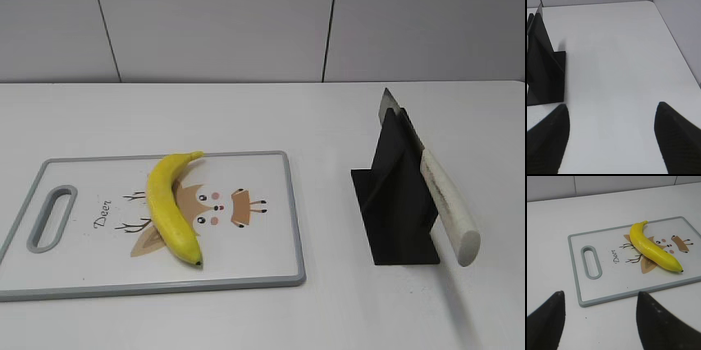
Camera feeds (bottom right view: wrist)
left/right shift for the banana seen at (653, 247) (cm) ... 13.1 right
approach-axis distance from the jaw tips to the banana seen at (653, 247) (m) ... 0.311
